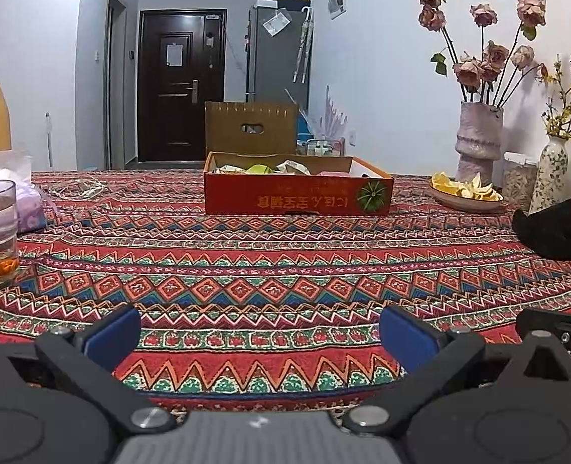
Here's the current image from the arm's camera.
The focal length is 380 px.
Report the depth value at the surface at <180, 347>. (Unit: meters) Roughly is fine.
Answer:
0.3
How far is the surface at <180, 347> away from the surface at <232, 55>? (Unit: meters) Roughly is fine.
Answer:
5.0
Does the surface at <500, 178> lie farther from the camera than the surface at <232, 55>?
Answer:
nope
